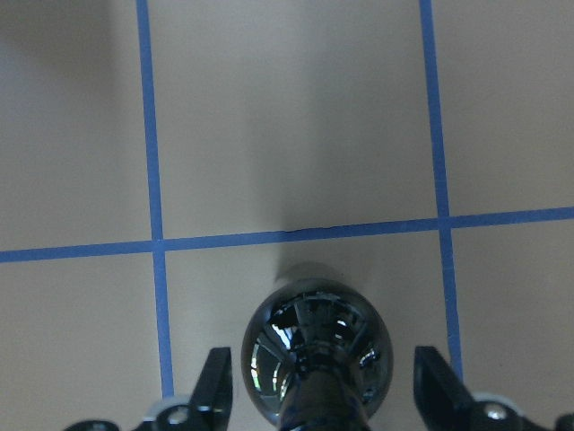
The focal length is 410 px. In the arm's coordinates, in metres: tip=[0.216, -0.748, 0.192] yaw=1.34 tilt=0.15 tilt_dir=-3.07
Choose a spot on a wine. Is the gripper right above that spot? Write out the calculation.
Wine: pixel (317, 346)
Where the gripper would land: (319, 348)
Error right in the picture ~ -0.001 m
Error up in the picture ~ 0.001 m
Picture right, in the arm's axes = (cos(yaw), sin(yaw)) = (cos(1.34), sin(1.34)) = (0.229, 0.973)
Picture up, in the arm's axes = (-sin(yaw), cos(yaw)) = (-0.973, 0.229)
Move = error right * picture right + error up * picture up = -0.001 * (0.229, 0.973) + 0.001 * (-0.973, 0.229) = (-0.001, -0.001) m
Target = tip + move = (0.216, -0.748) + (-0.001, -0.001) = (0.215, -0.749) m
Length of the move = sqrt((-0.001)**2 + (-0.001)**2) = 0.001 m
Lined up (within 0.02 m)? 0.001 < 0.02, so yes
